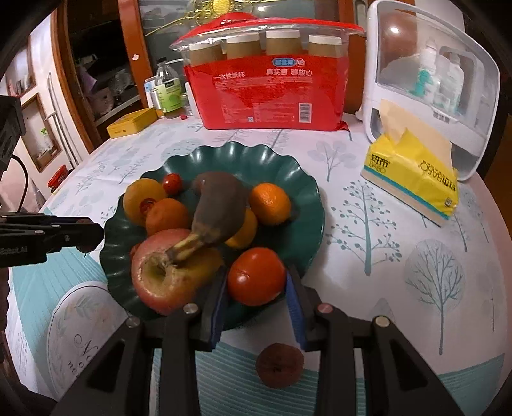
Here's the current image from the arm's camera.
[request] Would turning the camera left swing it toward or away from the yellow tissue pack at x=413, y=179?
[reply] away from
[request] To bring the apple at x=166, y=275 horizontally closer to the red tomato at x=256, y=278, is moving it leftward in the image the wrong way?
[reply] yes
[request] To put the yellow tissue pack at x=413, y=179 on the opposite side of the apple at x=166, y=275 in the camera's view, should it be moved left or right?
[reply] left
